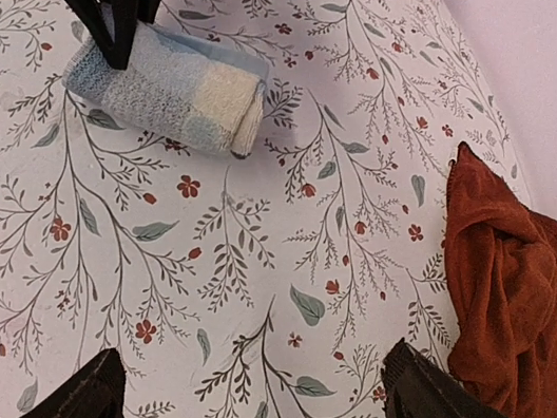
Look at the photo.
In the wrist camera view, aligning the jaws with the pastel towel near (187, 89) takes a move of 3.9 cm left and 5.0 cm up.
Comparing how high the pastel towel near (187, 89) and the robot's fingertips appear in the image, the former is higher.
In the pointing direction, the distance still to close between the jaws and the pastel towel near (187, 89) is 15.4 cm.
